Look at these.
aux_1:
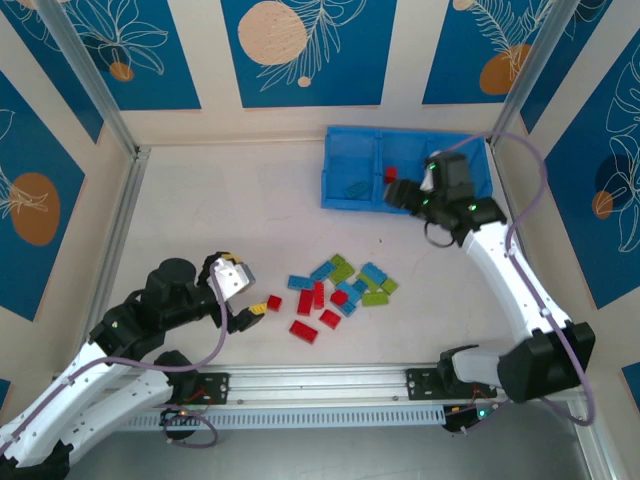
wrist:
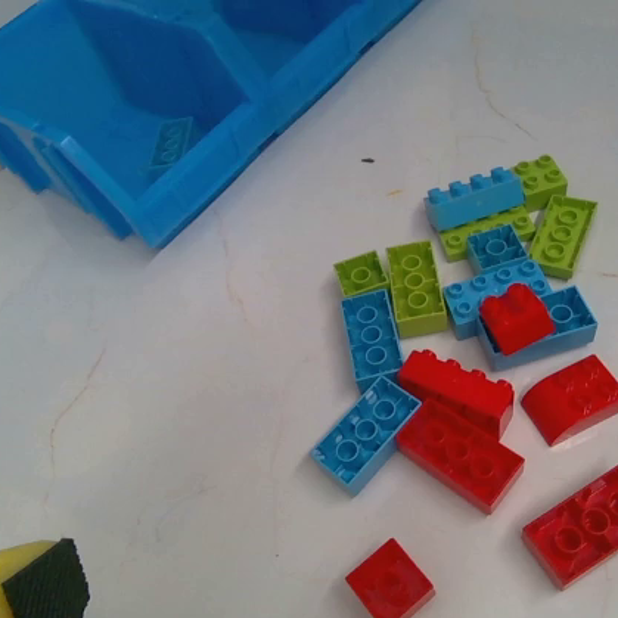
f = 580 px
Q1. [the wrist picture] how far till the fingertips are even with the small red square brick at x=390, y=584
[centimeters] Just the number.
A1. 13.6

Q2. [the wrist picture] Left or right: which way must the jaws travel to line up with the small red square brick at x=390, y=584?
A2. right

